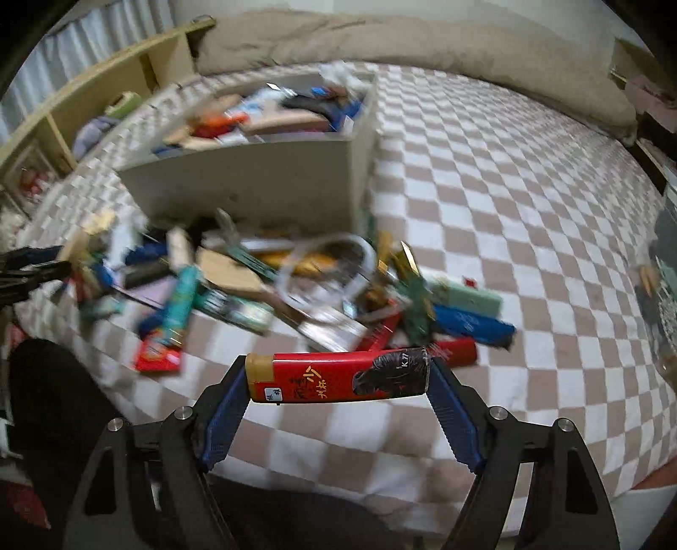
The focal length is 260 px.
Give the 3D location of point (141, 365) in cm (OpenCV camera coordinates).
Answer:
(-19.9, 7.4, 19.6)

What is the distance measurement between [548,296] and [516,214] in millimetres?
124

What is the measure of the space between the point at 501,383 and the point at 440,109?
55.4cm

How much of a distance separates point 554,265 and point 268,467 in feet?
1.203

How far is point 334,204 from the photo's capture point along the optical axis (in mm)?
227

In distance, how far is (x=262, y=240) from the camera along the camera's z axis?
256mm

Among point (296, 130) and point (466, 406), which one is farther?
point (296, 130)

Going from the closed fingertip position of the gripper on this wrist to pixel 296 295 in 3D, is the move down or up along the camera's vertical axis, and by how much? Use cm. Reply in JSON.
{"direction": "up", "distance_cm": 3.2}

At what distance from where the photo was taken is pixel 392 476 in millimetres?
156

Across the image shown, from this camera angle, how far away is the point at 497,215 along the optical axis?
279mm

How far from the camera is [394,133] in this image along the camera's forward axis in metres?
0.385

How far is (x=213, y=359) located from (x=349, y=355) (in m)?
0.158

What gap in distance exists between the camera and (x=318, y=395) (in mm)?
105

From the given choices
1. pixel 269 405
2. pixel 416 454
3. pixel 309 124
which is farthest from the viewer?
pixel 309 124

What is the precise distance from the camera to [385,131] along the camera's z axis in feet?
1.283

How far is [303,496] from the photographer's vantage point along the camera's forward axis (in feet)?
0.496

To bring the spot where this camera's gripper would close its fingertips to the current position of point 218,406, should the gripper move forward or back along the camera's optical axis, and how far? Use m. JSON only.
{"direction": "back", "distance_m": 0.054}

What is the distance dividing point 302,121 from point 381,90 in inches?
17.60

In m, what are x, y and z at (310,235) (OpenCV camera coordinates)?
(-0.032, -0.057, 0.266)

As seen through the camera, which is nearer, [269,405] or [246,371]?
[246,371]

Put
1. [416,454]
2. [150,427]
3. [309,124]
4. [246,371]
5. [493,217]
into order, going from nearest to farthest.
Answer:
[150,427], [246,371], [416,454], [309,124], [493,217]

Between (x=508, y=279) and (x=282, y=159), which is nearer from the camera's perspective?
(x=282, y=159)

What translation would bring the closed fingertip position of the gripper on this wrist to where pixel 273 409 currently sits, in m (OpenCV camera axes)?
(-0.054, 0.057, 0.057)

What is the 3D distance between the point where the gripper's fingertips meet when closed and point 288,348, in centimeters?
9.4

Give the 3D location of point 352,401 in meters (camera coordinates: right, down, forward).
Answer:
(0.005, 0.048, 0.107)

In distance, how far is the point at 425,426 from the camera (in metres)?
0.172

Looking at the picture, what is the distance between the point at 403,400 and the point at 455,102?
25.99 inches
